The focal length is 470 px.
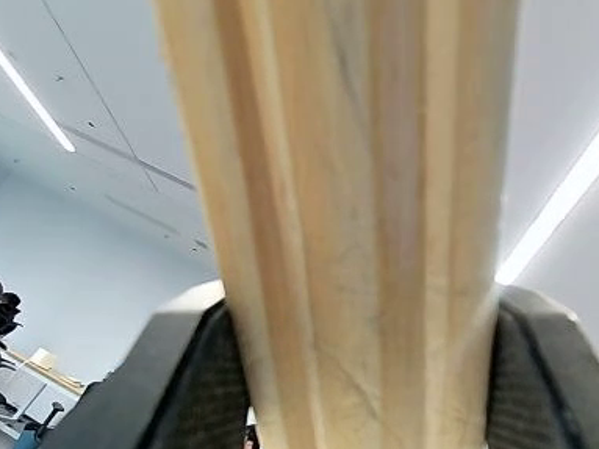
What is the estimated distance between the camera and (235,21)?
64 mm

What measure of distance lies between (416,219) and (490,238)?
0.039 feet

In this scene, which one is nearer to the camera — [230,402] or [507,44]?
[507,44]

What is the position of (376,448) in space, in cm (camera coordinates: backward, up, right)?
(-8.2, -4.0, 1.4)

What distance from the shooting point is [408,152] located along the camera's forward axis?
2.49 inches

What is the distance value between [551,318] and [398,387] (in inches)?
1.06

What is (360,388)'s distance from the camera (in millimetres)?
77

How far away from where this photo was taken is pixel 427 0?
58 mm

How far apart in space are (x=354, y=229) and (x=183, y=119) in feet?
0.10

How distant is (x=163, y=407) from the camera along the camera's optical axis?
0.06 m

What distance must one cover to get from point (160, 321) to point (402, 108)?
51mm

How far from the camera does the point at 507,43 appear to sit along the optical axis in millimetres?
60

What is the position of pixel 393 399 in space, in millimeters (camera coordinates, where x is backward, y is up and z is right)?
(-77, -29, 16)

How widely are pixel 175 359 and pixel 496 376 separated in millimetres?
52

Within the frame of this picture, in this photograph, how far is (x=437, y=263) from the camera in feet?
0.22

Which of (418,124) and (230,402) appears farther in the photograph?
(230,402)

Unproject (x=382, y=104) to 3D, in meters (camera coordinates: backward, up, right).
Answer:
(-0.062, 0.016, 0.011)

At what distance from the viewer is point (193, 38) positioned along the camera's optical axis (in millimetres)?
66

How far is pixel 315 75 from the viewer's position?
0.06 meters

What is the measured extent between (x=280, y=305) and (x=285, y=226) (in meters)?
0.01
